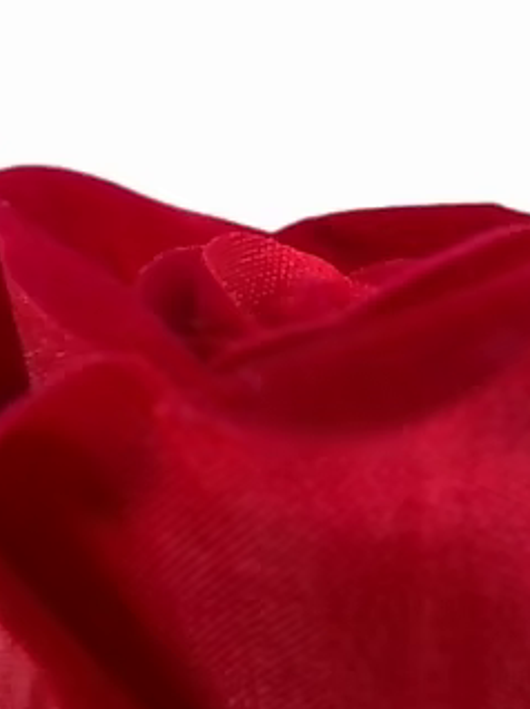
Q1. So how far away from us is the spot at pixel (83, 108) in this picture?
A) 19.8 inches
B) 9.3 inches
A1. B) 9.3 inches

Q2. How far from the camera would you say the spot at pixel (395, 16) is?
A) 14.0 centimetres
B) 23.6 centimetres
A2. B) 23.6 centimetres

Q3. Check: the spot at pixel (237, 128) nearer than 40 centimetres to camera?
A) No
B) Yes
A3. B) Yes

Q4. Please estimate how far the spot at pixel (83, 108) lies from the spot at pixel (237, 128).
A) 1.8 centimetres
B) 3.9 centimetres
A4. B) 3.9 centimetres

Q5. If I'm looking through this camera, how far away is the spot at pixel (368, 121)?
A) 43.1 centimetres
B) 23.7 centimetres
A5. B) 23.7 centimetres

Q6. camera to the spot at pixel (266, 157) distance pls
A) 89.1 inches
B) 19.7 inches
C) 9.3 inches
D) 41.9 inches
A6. C) 9.3 inches

